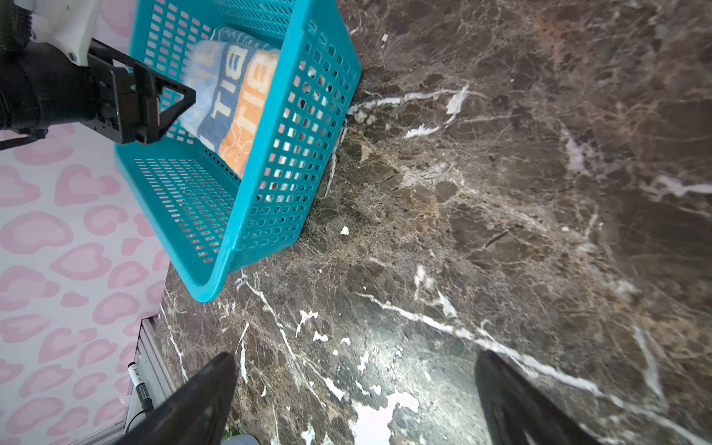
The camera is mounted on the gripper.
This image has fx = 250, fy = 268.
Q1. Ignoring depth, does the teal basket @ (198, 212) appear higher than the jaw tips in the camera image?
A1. yes

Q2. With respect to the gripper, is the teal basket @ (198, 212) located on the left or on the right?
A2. left

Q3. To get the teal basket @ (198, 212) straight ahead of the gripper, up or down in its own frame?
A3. down

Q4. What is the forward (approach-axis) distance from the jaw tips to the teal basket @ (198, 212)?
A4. 207 millimeters

